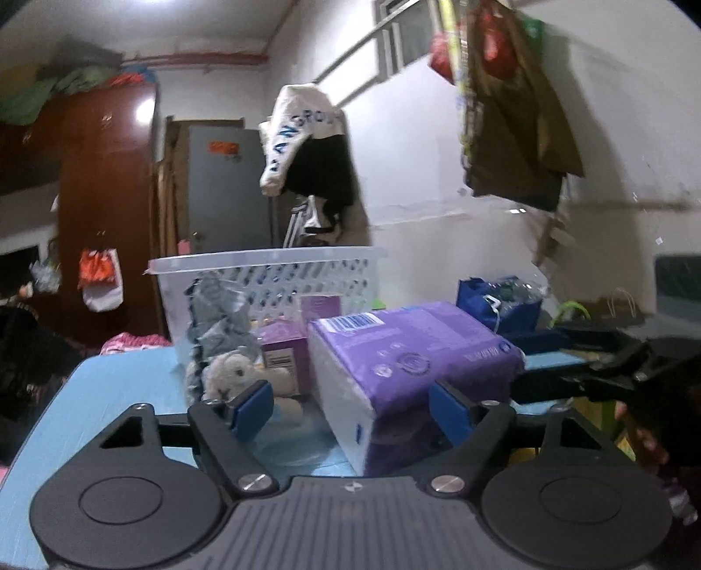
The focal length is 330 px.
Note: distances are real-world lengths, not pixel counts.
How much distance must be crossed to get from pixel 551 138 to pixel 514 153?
0.316ft

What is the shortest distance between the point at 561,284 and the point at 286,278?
71.5 cm

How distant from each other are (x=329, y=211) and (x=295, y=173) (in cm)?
28.1

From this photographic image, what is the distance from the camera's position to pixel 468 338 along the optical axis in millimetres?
201

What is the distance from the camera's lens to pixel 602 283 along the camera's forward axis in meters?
0.613

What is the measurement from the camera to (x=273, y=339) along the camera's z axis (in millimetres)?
230

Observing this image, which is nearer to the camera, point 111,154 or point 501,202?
point 501,202

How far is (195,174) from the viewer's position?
2.295 metres

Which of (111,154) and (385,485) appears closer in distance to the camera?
(385,485)

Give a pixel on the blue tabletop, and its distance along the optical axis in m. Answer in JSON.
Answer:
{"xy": [123, 395], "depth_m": 0.261}

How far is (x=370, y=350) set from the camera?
18.4 centimetres

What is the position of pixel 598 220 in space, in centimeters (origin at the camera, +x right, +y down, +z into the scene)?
(59.4, -22.0, 59.6)

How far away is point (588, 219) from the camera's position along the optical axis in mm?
618

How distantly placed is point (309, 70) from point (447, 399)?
2.373m

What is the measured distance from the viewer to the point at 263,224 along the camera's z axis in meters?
2.716

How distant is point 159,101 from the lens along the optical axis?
7.033ft

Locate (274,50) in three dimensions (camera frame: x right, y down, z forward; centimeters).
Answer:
(-71.1, -244.4, 225.6)

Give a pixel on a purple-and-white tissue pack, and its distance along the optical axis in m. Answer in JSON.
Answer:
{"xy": [408, 377], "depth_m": 0.164}

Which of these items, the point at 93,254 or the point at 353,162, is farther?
the point at 93,254
